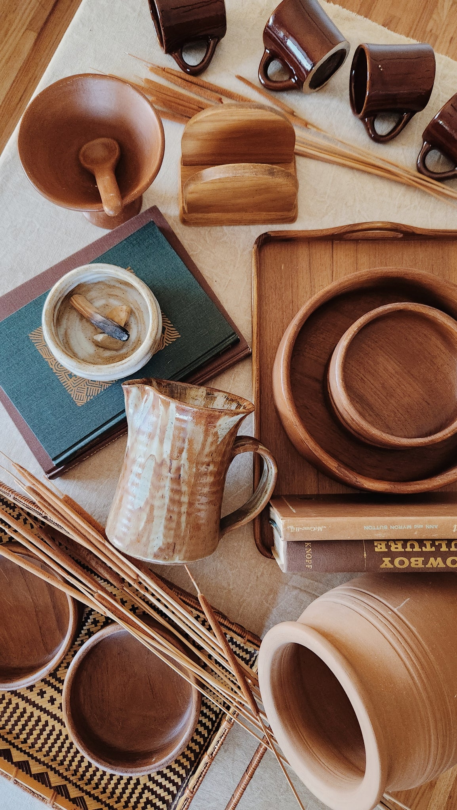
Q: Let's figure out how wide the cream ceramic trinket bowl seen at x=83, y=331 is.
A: 12.0 centimetres
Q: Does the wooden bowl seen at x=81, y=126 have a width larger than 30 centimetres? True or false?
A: false
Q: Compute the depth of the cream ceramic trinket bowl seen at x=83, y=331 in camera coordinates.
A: 67.9 centimetres
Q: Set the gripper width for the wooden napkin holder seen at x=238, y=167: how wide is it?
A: 12.5 centimetres
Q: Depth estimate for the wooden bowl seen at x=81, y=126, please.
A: 68.8 centimetres
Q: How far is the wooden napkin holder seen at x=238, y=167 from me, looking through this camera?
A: 66.7 centimetres
